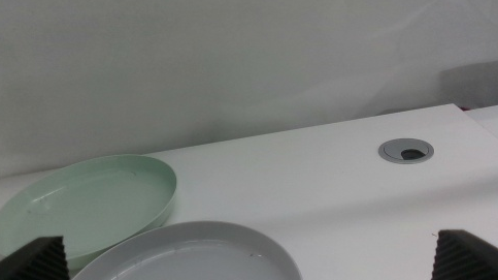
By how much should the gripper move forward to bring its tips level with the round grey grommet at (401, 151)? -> approximately 388 millimetres
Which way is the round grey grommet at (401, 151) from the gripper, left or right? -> right
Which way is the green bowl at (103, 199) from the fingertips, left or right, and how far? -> left by 155 millimetres
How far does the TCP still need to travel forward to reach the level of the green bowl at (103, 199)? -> approximately 365 millimetres
